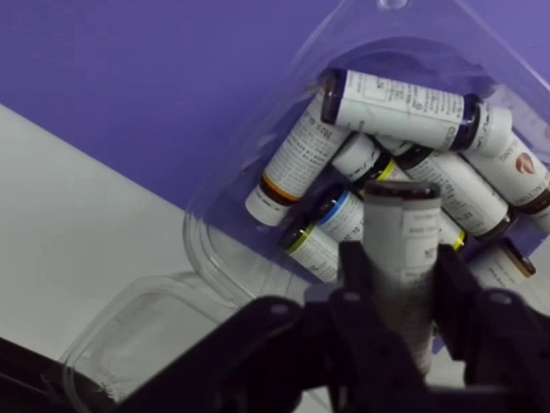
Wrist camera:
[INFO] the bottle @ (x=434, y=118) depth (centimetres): 20
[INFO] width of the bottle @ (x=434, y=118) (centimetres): 2
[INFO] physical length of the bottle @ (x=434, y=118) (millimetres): 76
